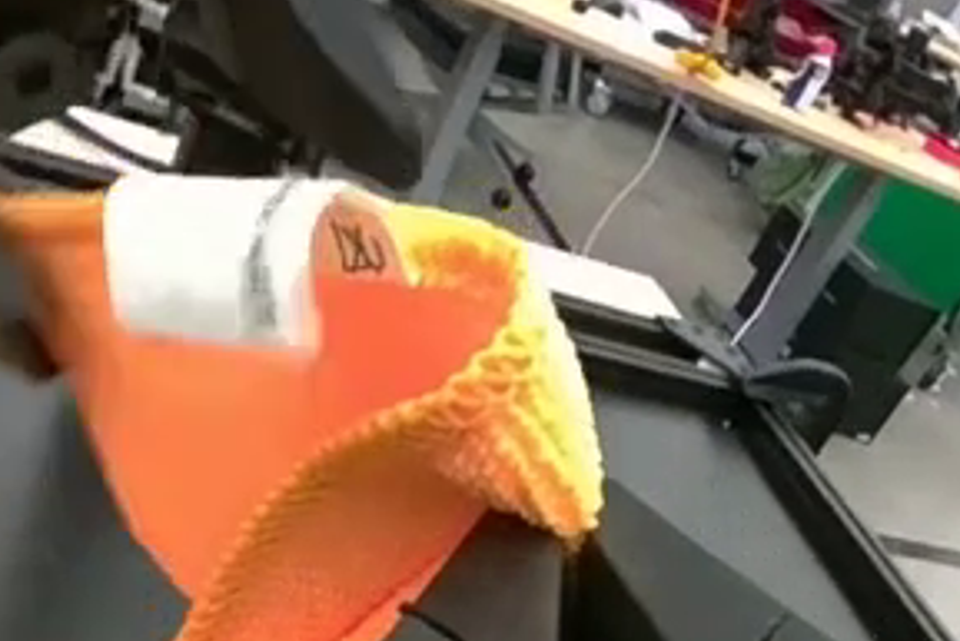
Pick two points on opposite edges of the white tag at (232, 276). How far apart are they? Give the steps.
Real span ≈ 1.7 cm
Edges: (230, 342), (236, 179)
Span in pixels = sqrt((236 - 230)^2 + (342 - 179)^2) = 163 px
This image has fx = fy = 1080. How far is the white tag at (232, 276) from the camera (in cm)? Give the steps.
Distance = focal length * real span / span in pixels = 1080 * 1.7 / 163 = 11.3 cm
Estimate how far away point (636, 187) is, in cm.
372.1
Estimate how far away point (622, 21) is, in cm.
234.3
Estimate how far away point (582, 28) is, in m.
2.179
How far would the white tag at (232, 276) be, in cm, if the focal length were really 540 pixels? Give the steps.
Distance = focal length * real span / span in pixels = 540 * 1.7 / 163 = 5.6 cm
